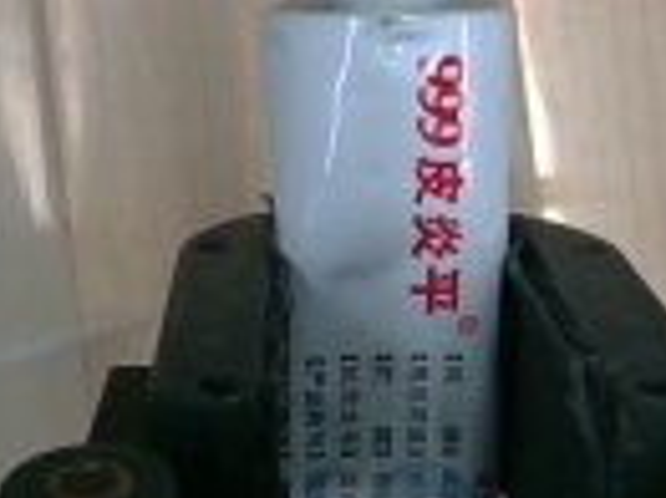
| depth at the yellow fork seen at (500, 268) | not visible |
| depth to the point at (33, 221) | 22cm |
